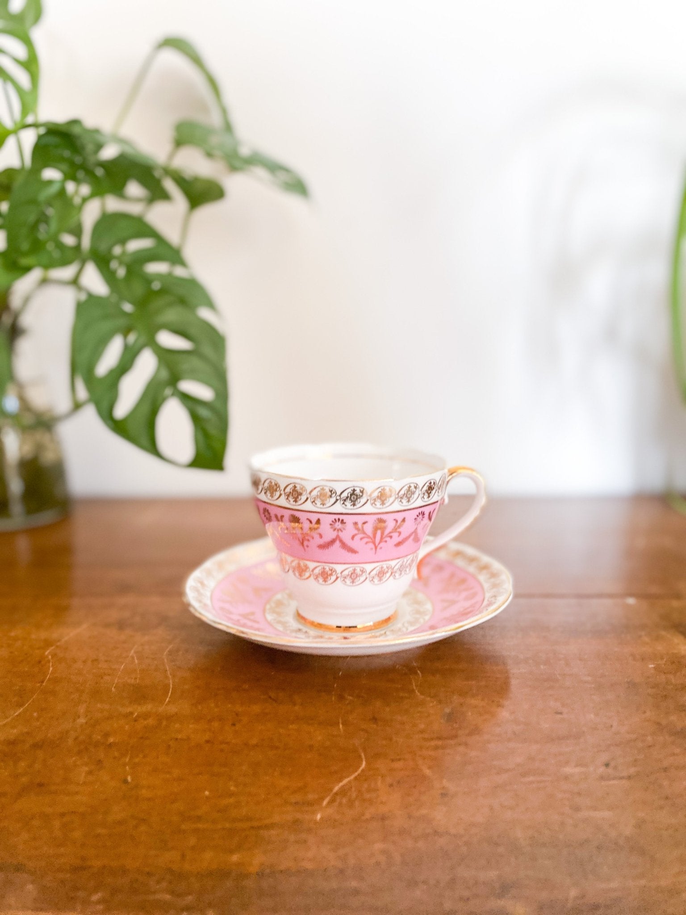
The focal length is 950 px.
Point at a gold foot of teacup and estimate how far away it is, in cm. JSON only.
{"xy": [347, 627], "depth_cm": 40.6}
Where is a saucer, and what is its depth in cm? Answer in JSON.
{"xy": [413, 625], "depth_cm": 40.9}
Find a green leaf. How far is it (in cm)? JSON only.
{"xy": [140, 330], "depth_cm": 48.3}
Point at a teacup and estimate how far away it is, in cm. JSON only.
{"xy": [352, 525], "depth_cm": 38.6}
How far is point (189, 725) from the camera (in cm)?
35.2
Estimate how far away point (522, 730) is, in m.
0.346
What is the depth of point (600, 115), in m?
0.605
